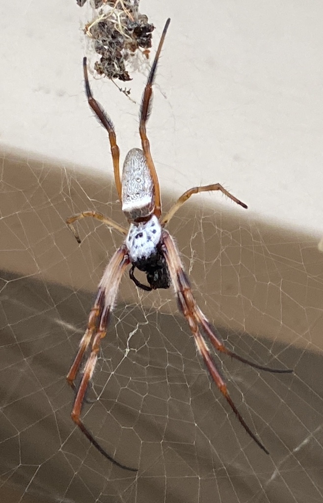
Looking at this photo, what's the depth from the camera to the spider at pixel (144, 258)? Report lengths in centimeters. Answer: approx. 14.6 centimeters
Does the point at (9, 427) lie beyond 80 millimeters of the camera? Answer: yes
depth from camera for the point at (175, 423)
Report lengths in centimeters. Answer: approx. 19.2 centimeters
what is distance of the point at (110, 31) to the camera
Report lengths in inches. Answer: approx. 6.2 inches
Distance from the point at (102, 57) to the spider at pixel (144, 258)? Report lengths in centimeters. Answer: approx. 4.9 centimeters
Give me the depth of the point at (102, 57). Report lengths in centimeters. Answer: approx. 16.2 centimeters
